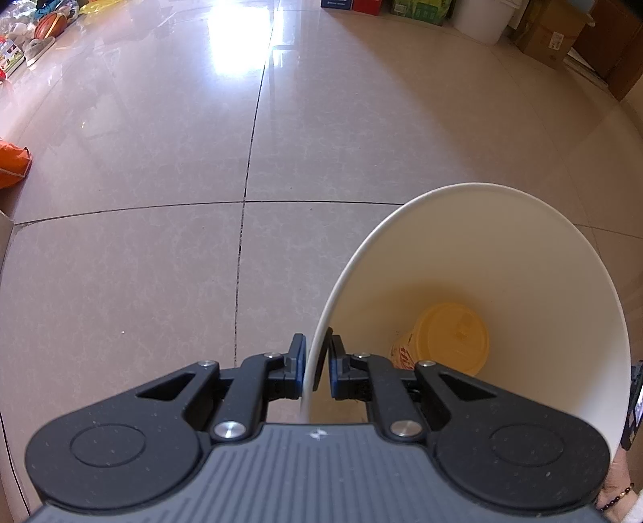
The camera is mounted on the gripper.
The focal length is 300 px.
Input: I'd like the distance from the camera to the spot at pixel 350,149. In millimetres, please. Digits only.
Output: 503
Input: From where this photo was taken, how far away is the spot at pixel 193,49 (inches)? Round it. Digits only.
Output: 23
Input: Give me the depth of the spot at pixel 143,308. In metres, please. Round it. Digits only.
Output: 0.37
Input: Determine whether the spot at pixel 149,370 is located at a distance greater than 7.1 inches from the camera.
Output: yes
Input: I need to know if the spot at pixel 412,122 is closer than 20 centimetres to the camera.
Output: no
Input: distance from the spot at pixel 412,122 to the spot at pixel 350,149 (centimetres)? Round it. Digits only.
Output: 17
